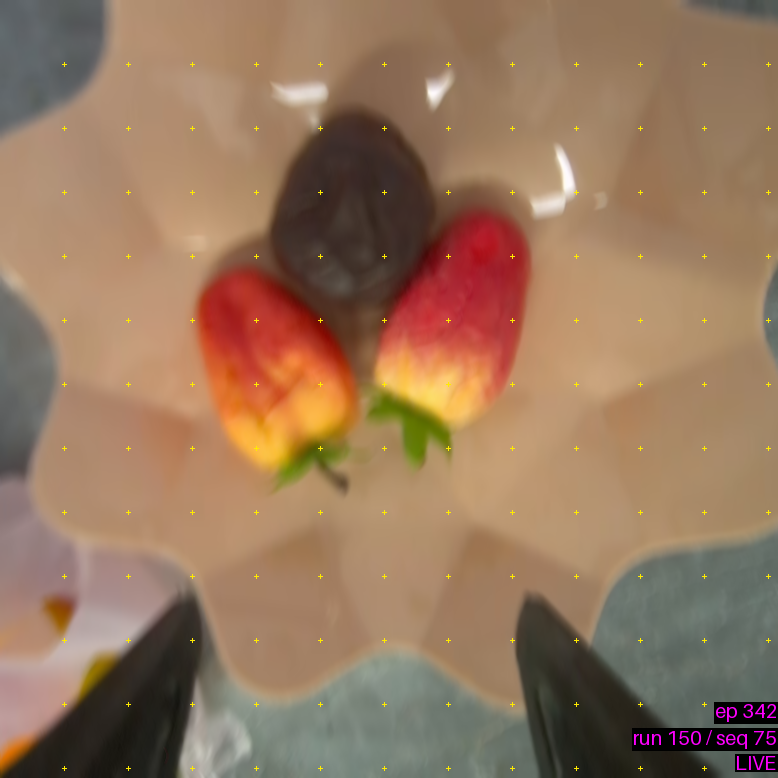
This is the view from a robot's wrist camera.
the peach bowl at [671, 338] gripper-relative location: right 10.8 cm, then up 3.2 cm, then forward 7.4 cm
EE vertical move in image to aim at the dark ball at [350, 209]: up
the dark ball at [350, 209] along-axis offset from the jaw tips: 7.8 cm
